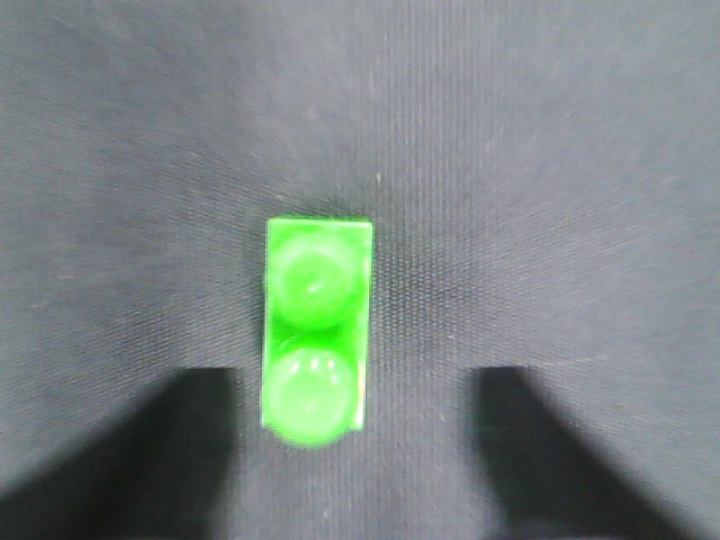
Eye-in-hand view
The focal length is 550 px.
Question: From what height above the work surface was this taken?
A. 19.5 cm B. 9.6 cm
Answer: A

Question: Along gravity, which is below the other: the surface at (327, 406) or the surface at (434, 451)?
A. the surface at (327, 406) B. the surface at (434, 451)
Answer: B

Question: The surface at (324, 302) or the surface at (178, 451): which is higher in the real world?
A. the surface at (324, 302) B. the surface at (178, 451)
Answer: B

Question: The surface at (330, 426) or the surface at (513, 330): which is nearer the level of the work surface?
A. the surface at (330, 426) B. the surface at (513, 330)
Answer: B

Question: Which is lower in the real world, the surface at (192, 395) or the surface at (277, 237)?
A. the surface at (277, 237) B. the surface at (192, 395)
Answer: A

